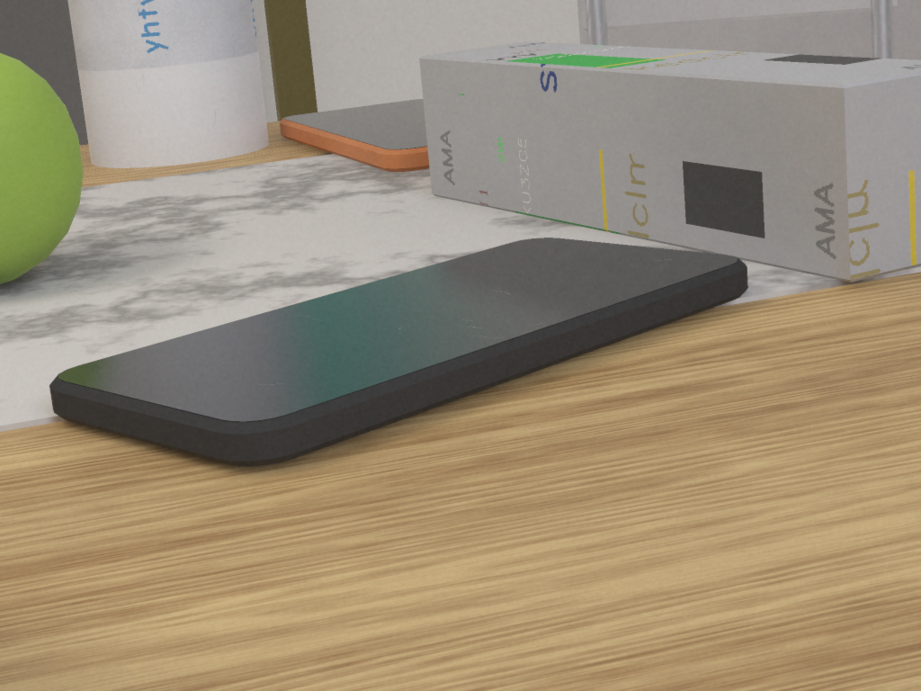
Camera distance of the box near 689,148? (in centimetres)
Answer:
44.5 centimeters
Camera distance of the point at 160,257? (in centimetres)
Answer:
51.0 centimeters
Camera distance of the point at 836,103? (in centimetres)
Answer:
39.4 centimeters
Camera distance of the point at 251,416? (in centimetres)
Answer:
31.0 centimeters
Camera distance of the point at 256,256? (in centimetres)
Answer:
49.8 centimeters
